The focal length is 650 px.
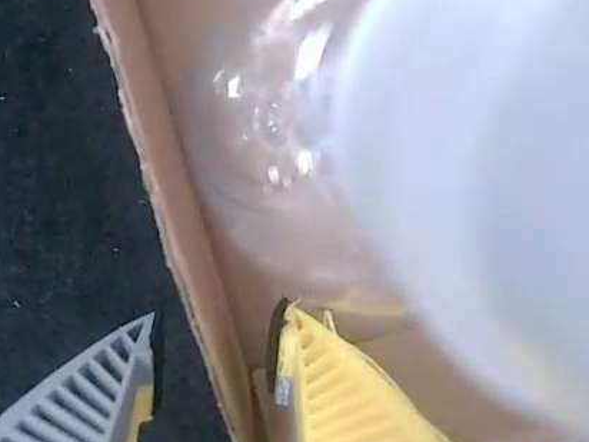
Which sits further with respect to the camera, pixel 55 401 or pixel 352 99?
pixel 352 99

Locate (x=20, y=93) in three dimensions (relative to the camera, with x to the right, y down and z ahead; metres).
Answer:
(-0.063, -0.030, 0.146)

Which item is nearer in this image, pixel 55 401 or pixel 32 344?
pixel 55 401

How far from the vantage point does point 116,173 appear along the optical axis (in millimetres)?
151

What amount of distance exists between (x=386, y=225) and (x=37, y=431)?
92 mm

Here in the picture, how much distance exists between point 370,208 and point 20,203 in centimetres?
8.3

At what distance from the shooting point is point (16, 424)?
0.095 meters

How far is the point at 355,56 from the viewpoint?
0.150m

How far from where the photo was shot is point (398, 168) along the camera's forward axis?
0.155 m

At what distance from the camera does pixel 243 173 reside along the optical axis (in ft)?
0.498

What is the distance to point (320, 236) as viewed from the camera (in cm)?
15.6

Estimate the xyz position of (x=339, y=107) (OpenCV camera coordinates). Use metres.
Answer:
(0.010, -0.026, 0.152)

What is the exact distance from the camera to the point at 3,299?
0.495 feet

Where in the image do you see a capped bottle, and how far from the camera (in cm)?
(268, 125), 15.1 cm

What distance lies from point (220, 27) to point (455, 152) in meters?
0.061

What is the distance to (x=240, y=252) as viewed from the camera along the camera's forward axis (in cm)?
15.4

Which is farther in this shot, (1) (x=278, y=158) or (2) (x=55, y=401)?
(1) (x=278, y=158)

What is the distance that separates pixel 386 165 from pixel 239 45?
0.044 m
